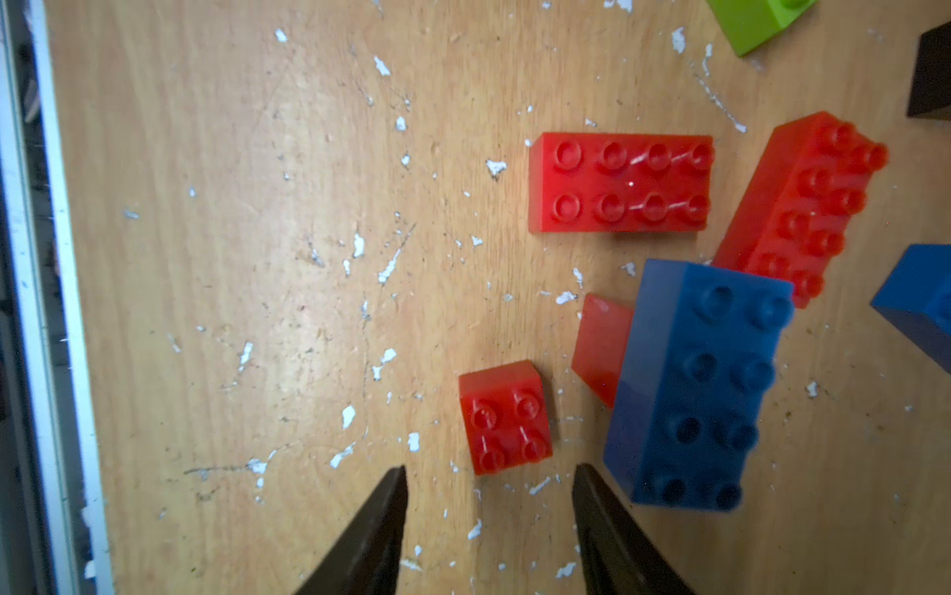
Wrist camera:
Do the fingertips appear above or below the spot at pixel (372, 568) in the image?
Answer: above
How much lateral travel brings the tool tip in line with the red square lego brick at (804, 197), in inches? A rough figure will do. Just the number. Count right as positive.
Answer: 5
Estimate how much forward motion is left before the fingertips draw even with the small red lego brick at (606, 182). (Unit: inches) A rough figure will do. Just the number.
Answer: 2
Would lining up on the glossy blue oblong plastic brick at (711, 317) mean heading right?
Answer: yes
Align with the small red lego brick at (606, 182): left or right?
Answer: right
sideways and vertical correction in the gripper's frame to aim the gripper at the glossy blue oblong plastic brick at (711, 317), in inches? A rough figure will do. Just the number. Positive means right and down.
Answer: 2, -2
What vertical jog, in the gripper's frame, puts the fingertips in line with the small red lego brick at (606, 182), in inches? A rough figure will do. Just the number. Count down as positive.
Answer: -3
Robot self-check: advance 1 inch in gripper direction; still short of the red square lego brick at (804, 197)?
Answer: yes
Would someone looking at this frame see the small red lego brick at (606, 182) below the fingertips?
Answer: no
